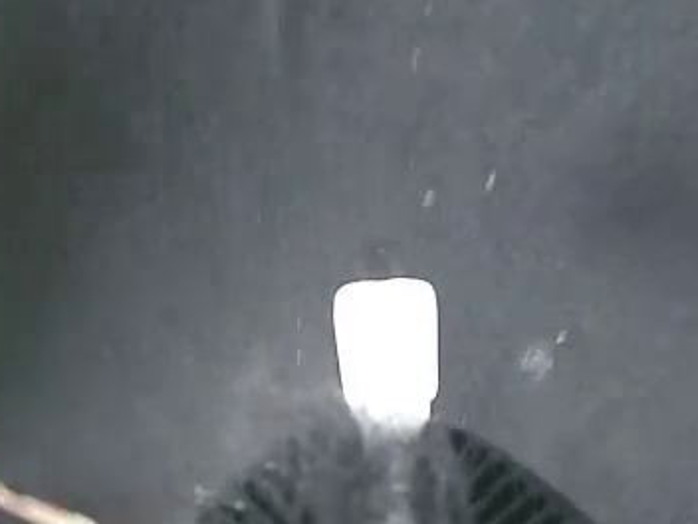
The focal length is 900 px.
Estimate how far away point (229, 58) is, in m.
0.184
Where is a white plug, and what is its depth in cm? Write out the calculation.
Position in the image: (385, 344)
Opposite edges: (386, 280), (386, 429)
Size in pixels = 429 - 280 = 149 px
Real size: about 2.1 cm
Depth = focal length * real size / size in pixels = 900 * 2.1 / 149 = 12.7 cm
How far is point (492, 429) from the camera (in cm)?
22.5
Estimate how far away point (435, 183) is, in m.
0.195
